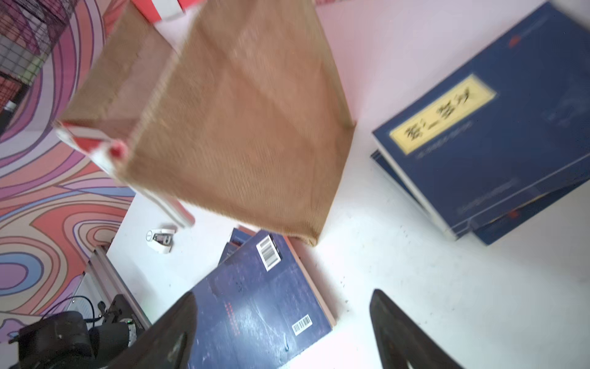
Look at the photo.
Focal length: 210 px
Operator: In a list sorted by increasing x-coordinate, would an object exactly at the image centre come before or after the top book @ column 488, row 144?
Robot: Before.
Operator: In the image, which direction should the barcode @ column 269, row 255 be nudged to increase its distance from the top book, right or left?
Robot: Left.
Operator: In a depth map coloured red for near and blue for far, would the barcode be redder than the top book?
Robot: No.
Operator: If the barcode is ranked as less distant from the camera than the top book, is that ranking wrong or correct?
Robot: Wrong.
